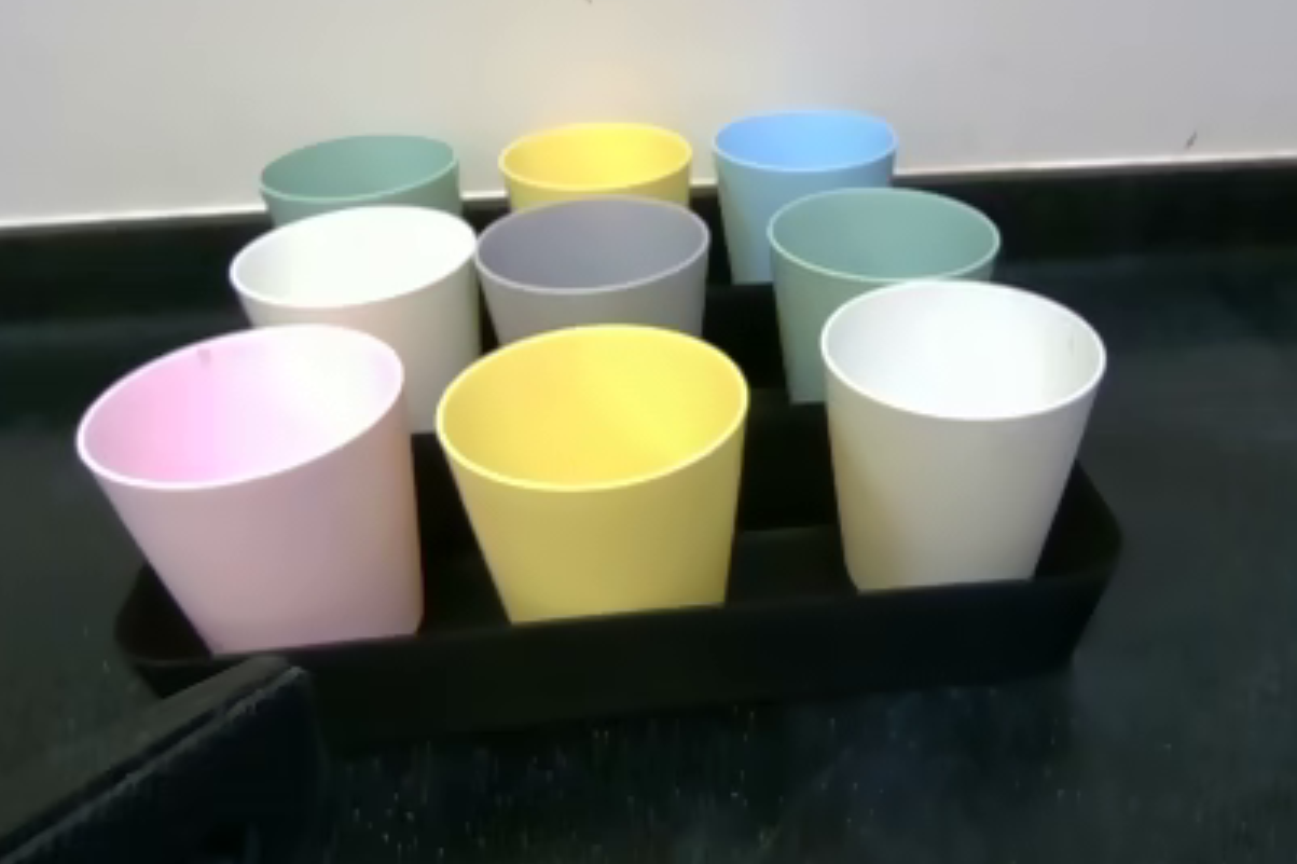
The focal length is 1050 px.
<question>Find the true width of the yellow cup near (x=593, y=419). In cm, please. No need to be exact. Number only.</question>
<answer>7</answer>
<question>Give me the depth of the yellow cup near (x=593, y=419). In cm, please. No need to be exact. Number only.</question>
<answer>30</answer>
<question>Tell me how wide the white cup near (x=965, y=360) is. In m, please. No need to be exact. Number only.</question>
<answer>0.06</answer>
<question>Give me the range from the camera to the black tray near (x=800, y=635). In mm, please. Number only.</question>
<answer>269</answer>
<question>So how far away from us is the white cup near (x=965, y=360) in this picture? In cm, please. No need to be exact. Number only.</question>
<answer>31</answer>
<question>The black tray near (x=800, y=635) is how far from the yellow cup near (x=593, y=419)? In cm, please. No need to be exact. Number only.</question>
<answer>9</answer>
